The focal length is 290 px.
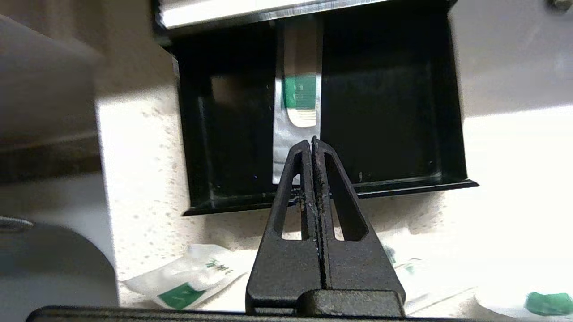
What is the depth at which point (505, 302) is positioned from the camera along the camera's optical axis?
0.773 feet

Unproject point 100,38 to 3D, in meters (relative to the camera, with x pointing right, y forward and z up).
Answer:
(-0.182, 0.281, 0.125)

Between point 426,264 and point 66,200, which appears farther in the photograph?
point 66,200

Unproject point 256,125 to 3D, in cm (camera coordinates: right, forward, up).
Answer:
(-2.7, 25.4, 3.5)

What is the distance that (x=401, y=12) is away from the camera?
209 mm

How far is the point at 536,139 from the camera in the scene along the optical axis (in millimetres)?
236

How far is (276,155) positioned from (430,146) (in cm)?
12.8

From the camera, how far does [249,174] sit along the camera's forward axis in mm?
254

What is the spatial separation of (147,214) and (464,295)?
289 millimetres

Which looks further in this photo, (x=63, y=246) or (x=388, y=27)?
(x=63, y=246)

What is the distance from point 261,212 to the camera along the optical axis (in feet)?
0.844

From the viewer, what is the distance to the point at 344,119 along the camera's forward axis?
9.72 inches

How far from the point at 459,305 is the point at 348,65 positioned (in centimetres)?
22.5

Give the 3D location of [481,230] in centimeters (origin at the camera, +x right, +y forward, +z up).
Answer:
(16.4, 24.1, -5.5)

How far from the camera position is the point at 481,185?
9.55 inches

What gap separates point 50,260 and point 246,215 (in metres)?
0.527

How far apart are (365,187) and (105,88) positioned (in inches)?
10.34

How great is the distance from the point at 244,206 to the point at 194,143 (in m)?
0.066

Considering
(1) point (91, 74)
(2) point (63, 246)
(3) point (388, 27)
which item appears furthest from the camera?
(2) point (63, 246)

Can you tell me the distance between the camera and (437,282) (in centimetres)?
24.2

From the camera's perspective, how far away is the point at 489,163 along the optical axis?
24.2 centimetres

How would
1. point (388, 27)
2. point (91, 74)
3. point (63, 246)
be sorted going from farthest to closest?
point (63, 246)
point (91, 74)
point (388, 27)
